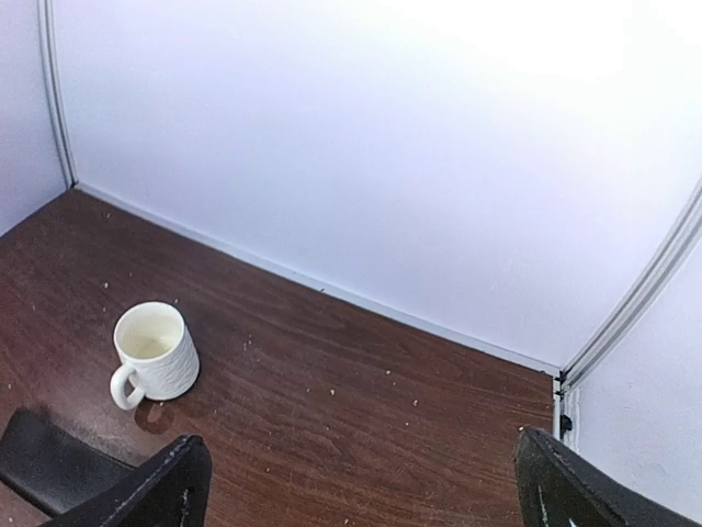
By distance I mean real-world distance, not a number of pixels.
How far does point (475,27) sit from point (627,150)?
Point (475,27) lies at a distance from point (627,150) of about 0.235 meters.
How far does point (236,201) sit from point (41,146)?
Point (236,201) lies at a distance from point (41,146) of about 0.577 meters.
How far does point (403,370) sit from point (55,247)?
Point (403,370) lies at a distance from point (55,247) of about 0.687 meters.
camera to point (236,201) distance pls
In camera coordinates, point (236,201) has a depth of 0.594 meters.
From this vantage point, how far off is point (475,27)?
The depth of point (475,27) is 0.344 meters.
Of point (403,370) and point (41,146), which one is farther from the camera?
Between point (41,146) and point (403,370), the more distant from the lens is point (41,146).
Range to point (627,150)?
Point (627,150) has a depth from the camera of 0.356 meters.
